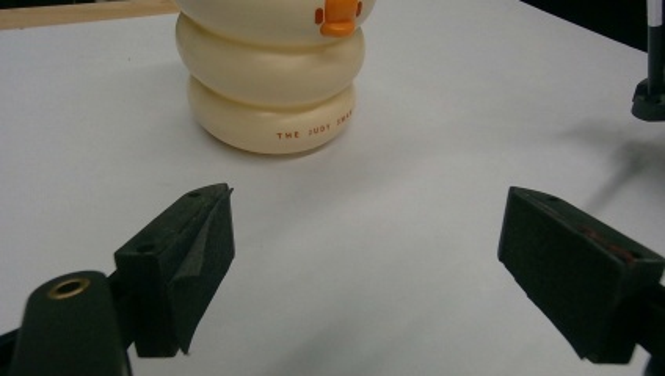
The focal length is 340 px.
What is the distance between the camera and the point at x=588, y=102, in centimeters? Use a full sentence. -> The camera is separated from the point at x=588, y=102 by 30.4 centimeters.
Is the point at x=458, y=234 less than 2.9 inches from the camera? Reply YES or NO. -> NO
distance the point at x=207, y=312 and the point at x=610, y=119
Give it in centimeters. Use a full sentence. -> The Euclidean distance from the point at x=207, y=312 to the point at x=610, y=119 measures 34.3 centimeters.
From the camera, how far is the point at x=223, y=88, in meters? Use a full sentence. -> The point at x=223, y=88 has a depth from the camera of 0.165 meters.
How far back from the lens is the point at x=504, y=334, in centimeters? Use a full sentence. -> The distance between the lens and the point at x=504, y=334 is 14.4 centimeters.
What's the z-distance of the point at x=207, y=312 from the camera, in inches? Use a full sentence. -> From the lens, the point at x=207, y=312 is about 5.3 inches away.
